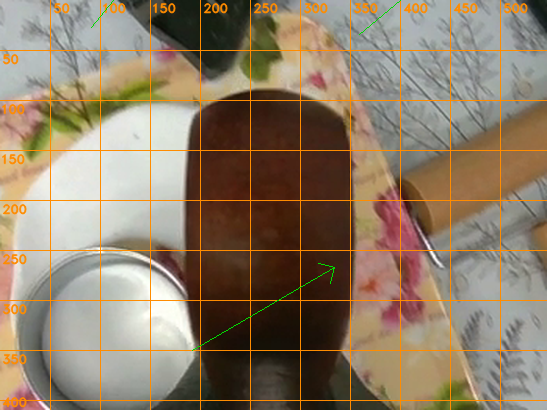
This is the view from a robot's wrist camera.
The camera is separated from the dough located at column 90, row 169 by twenty-nine centimetres.
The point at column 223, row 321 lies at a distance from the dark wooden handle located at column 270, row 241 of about one centimetre.
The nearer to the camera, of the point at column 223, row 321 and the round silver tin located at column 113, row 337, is the point at column 223, row 321.
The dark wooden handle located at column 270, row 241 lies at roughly six centimetres from the camera.
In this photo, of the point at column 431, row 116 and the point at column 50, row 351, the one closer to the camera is the point at column 50, row 351.
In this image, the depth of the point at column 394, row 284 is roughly thirty centimetres.
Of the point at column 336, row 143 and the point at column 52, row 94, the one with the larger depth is the point at column 52, row 94.
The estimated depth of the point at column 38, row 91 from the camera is twenty-nine centimetres.
